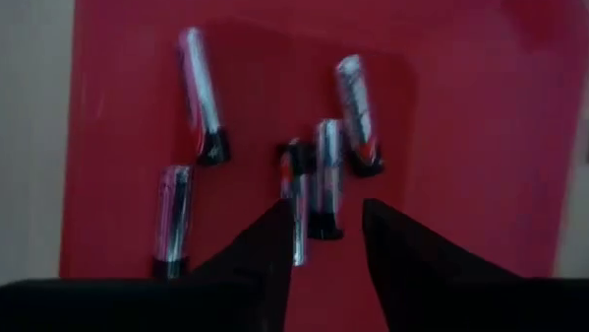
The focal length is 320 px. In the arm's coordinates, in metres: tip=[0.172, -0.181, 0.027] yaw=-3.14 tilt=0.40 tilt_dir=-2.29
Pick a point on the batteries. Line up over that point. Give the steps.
Batteries: pixel (320, 174)
Spot straight below the gripper: (306, 200)
Gap right in the image ≈ 0.006 m
Gap up in the image ≈ 0.010 m
Image right, in the arm's axes = (cos(yaw), sin(yaw)) = (cos(-3.14), sin(-3.14)) = (-1.000, -0.002)
Image up, in the arm's axes = (-sin(yaw), cos(yaw)) = (0.002, -1.000)
Move = gap right × image right + gap up × image up = 0.006 × (-1.000, -0.002) + 0.010 × (0.002, -1.000) = (-0.006, -0.010) m
New position = tip + move = (0.172, -0.181) + (-0.006, -0.010) = (0.166, -0.191) m
Length of the move = √((-0.006)² + (-0.010)²) = 0.012 m
Lined up before the move (within 0.02 m)? 0.012 < 0.02, so yes
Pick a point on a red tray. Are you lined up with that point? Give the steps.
Red tray: pixel (473, 155)
Spot straight below the gripper: (306, 200)
Gap right in the image ≈ 0.085 m
Gap up in the image ≈ 0.018 m
Image right, in the arm's axes = (cos(yaw), sin(yaw)) = (cos(-3.14), sin(-3.14)) = (-1.000, -0.002)
Image up, in the arm's axes = (-sin(yaw), cos(yaw)) = (0.002, -1.000)
Move = gap right × image right + gap up × image up = 0.085 × (-1.000, -0.002) + 0.018 × (0.002, -1.000) = (-0.085, -0.018) m
New position = tip + move = (0.172, -0.181) + (-0.085, -0.018) = (0.087, -0.199) m
Length of the move = √((-0.085)² + (-0.018)²) = 0.087 m
Lined up (within 0.02 m)? 0.087 ≥ 0.02, so no
